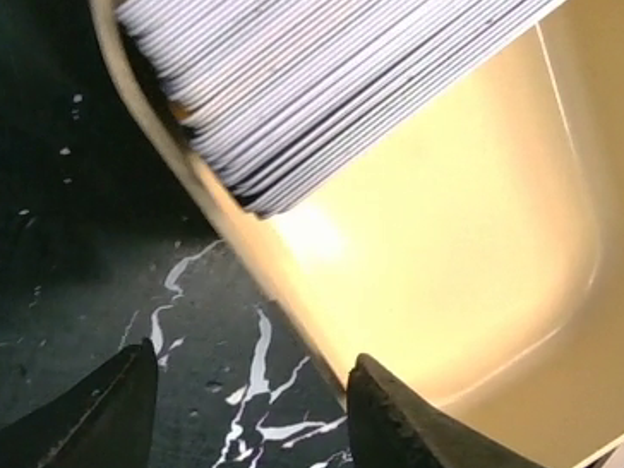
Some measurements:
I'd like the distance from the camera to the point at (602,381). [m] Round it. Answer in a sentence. I'd estimate 0.20 m.
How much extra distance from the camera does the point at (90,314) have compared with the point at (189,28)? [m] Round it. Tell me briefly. About 0.07 m further away.
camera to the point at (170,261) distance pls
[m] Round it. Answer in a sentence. It's about 0.17 m away.
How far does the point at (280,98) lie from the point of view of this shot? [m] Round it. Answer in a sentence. It's roughly 0.10 m from the lens.
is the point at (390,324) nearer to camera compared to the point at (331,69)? No.
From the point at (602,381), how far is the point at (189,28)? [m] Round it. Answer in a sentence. They're about 0.16 m apart.
